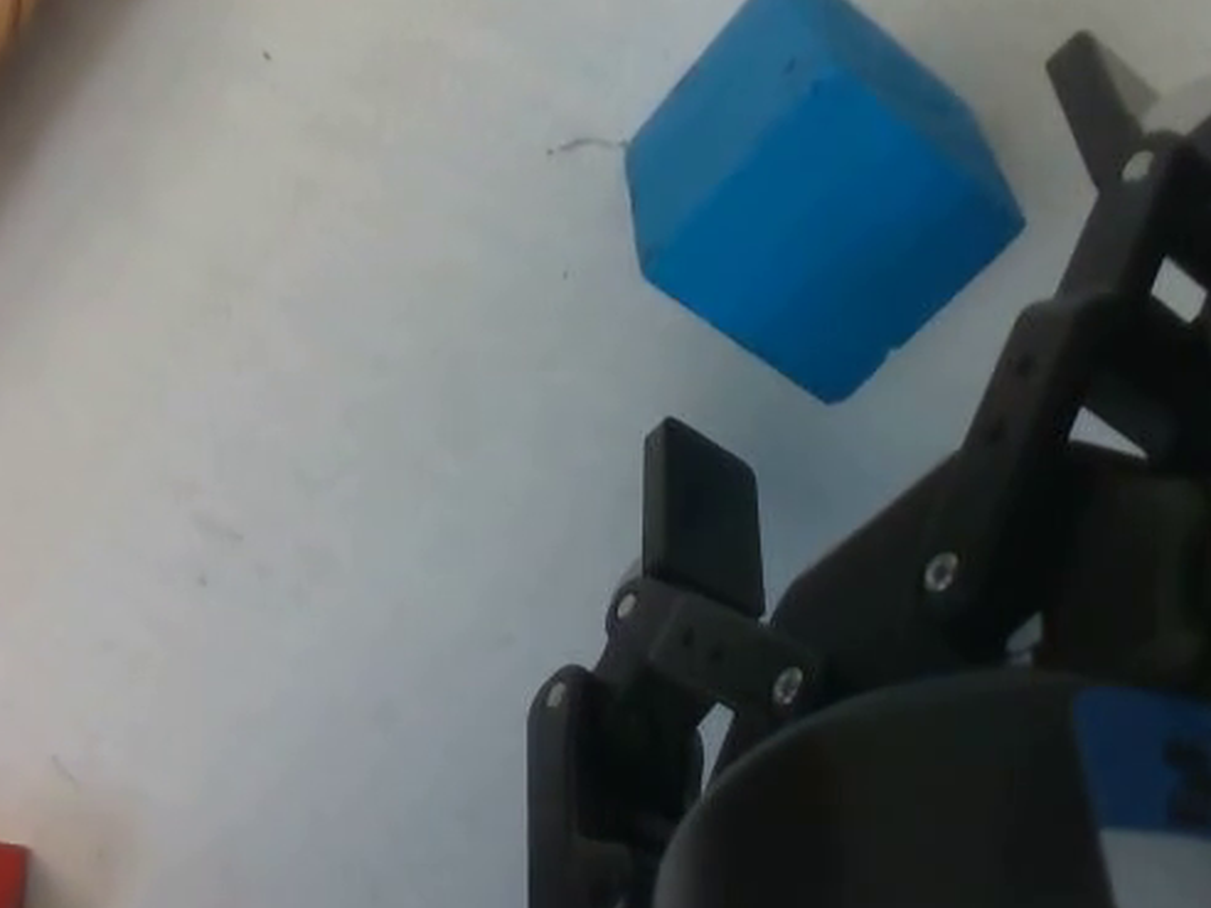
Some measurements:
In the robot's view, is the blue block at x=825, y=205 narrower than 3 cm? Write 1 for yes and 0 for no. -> 0
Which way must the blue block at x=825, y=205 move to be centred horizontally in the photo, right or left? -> left
